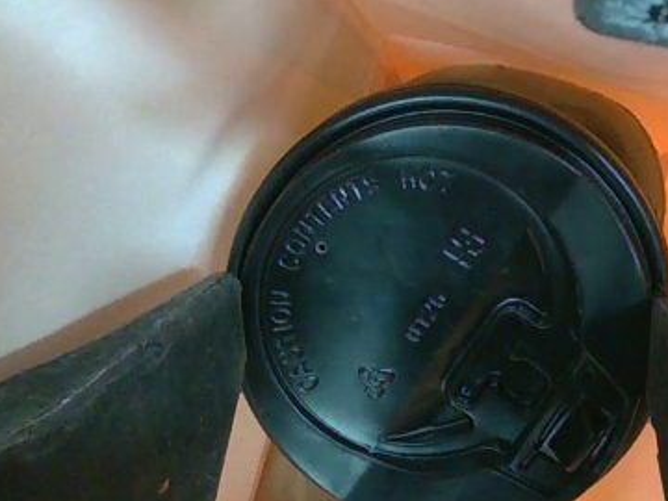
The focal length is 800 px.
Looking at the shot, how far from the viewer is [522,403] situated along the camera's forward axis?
5.62 inches

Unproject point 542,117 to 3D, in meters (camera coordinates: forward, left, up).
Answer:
(0.133, -0.036, 0.023)

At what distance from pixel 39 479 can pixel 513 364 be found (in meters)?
0.082

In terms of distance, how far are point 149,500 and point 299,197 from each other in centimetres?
5.8

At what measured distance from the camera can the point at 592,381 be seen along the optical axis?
138 millimetres

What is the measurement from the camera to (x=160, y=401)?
4.57 inches

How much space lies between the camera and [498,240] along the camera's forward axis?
0.461 ft

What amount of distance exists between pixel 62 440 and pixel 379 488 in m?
0.076

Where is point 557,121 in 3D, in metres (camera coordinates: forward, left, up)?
(0.130, -0.038, 0.022)

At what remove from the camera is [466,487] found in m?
0.148

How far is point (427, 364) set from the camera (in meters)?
0.147

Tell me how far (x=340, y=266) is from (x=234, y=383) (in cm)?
2.8

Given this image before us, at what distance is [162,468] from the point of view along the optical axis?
11.8 cm

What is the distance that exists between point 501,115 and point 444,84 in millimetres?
12

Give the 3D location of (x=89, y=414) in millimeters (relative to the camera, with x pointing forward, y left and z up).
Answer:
(97, 27, -18)

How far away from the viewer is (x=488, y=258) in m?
0.141

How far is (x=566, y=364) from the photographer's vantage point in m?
0.139
